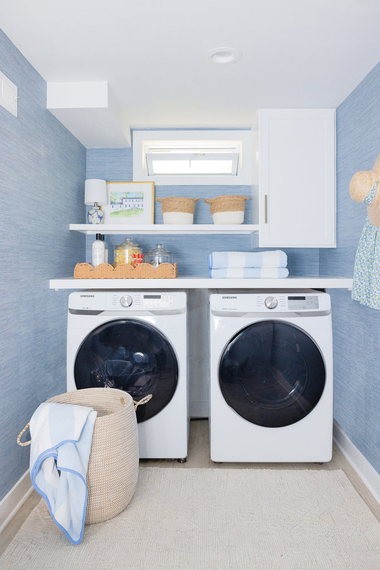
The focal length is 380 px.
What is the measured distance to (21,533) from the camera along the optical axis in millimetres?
1569

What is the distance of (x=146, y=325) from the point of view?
2.04 m

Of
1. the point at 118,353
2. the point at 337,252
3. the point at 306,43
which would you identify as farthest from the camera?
the point at 337,252

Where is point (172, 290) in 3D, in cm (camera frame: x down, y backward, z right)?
(3, -244, -11)

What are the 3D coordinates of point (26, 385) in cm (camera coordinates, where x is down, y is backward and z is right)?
(49, -187, -80)

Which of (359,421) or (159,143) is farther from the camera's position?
(159,143)

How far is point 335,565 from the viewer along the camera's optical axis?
4.60 ft

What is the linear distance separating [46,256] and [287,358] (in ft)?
4.67

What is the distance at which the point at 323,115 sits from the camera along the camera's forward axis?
2377 millimetres

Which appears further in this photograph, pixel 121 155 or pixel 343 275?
pixel 121 155

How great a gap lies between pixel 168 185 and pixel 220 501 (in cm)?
203

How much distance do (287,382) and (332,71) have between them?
1.62m

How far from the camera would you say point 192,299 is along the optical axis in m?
2.75

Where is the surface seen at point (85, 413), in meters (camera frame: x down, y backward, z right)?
(0.54, -1.60, -0.44)

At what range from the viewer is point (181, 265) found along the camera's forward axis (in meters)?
2.80

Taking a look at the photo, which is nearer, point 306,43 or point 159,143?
point 306,43

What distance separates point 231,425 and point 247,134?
1.98 m

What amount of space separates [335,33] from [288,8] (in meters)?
0.29

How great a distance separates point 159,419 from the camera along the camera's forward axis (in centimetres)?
206

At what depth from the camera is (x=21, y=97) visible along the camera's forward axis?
1793 millimetres

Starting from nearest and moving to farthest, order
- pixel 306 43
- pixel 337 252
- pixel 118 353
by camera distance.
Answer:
pixel 306 43
pixel 118 353
pixel 337 252

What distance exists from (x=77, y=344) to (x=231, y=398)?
0.87 m

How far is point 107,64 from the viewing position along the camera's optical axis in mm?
1896
